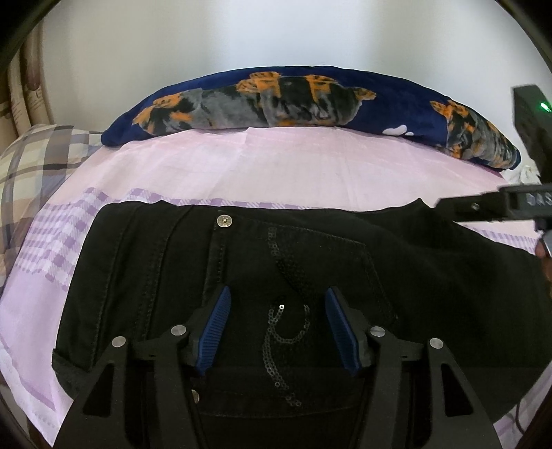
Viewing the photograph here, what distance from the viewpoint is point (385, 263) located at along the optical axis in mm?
135

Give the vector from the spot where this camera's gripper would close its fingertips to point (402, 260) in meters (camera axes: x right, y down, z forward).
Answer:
(0.093, -0.015, 0.006)

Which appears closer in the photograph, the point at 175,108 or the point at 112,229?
the point at 112,229

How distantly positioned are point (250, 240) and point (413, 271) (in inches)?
4.73

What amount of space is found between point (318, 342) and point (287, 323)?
2.1cm

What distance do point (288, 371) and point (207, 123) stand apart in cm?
36.3

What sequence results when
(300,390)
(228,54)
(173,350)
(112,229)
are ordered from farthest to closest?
(228,54) → (112,229) → (300,390) → (173,350)

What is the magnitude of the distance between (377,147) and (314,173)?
0.16 metres

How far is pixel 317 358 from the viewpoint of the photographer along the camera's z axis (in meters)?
0.10

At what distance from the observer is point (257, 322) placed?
11.2 centimetres

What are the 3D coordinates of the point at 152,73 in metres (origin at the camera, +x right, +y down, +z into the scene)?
(-0.318, -0.407, 0.353)

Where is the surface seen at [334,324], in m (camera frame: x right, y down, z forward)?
(0.028, 0.044, 0.094)

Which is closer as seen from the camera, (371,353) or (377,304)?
(371,353)

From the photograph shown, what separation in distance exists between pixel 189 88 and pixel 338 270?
386mm

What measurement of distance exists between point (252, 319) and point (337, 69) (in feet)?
1.37

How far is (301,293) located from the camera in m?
0.12

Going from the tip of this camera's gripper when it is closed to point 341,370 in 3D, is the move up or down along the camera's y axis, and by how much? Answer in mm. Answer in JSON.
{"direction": "down", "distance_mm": 41}

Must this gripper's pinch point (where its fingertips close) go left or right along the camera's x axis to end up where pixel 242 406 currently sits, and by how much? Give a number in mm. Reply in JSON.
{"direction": "left", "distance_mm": 18}

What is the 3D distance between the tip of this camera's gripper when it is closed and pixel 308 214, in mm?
60

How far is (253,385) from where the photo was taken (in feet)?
0.29

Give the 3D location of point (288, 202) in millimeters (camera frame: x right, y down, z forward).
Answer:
(11, -31, 210)

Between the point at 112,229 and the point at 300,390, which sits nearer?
the point at 300,390

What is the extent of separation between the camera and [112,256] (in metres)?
0.10

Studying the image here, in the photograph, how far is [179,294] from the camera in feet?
0.35

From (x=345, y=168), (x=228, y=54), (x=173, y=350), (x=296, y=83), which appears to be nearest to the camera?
(x=173, y=350)

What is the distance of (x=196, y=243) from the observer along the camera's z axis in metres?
0.12

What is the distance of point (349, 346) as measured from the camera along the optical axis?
7.1 centimetres
